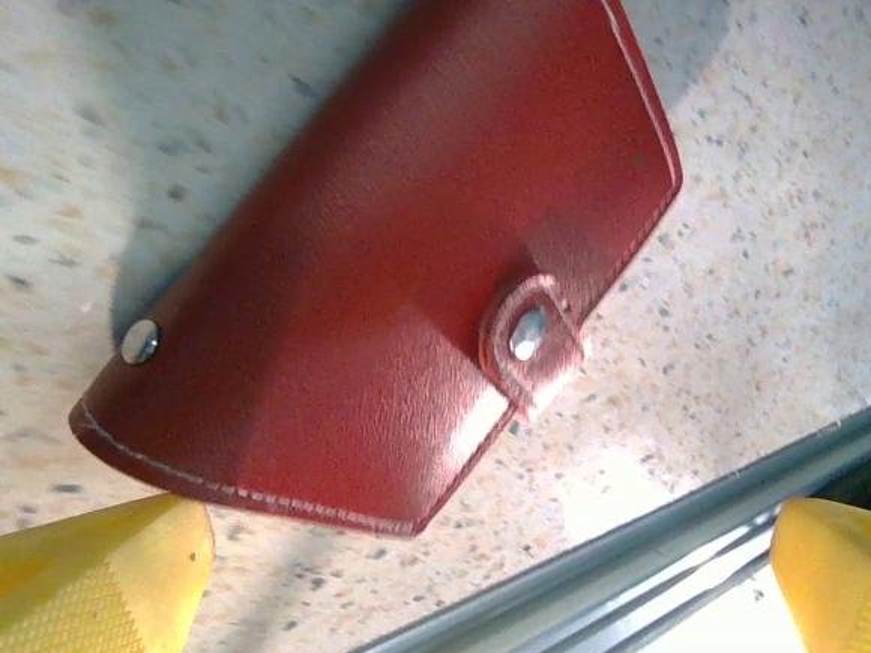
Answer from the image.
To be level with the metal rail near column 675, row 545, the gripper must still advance 12.2cm.
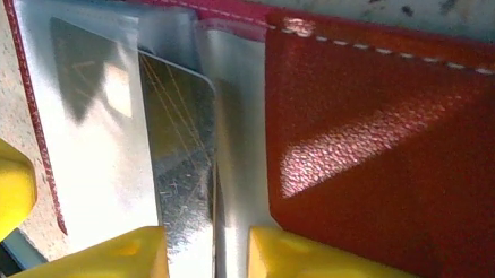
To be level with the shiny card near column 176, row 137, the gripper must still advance 0.8cm.
